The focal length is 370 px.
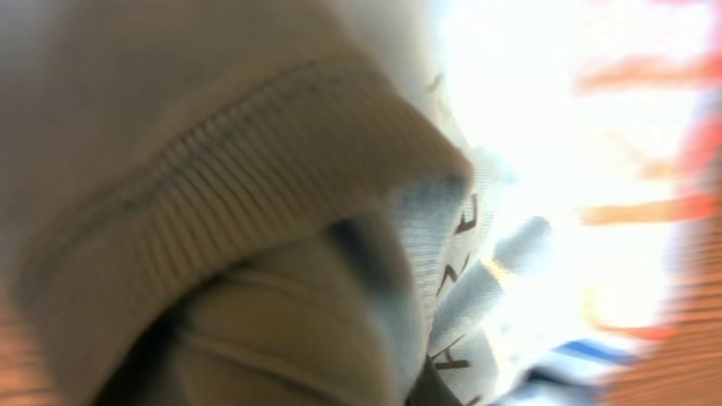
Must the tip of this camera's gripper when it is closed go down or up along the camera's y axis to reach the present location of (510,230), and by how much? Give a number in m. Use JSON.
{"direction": "up", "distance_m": 0.021}

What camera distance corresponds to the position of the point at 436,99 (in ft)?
0.485

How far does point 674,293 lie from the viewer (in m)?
0.218

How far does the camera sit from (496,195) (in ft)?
0.555

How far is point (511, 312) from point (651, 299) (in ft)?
0.313

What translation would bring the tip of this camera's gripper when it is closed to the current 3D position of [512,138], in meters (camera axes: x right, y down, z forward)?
(0.070, -0.063, 0.069)

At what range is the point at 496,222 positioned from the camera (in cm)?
17.4

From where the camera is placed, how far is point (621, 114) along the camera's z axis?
17.3cm

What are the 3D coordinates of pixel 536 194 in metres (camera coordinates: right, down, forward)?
(0.086, -0.003, 0.175)

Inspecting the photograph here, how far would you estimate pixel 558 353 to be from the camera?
0.695 ft

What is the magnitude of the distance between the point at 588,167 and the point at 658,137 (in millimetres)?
40

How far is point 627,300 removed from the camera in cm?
21.1

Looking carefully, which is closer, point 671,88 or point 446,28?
point 446,28

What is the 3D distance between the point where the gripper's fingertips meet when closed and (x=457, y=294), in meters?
0.097

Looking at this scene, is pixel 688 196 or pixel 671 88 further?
pixel 688 196

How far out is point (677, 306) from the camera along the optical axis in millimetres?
223

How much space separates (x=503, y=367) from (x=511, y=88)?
150mm

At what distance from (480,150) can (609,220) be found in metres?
0.090

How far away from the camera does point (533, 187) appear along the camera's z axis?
17.4cm

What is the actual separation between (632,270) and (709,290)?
6.8cm

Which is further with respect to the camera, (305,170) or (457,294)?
(457,294)

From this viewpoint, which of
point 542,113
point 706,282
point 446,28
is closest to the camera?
point 446,28

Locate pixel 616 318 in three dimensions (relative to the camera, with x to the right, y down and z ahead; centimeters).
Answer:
(15.3, 6.9, 21.4)

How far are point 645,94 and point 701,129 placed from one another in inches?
1.58

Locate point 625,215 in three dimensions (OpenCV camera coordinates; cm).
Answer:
(14.1, 0.8, 19.1)

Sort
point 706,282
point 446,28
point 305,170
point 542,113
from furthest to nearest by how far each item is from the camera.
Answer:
point 706,282
point 542,113
point 446,28
point 305,170
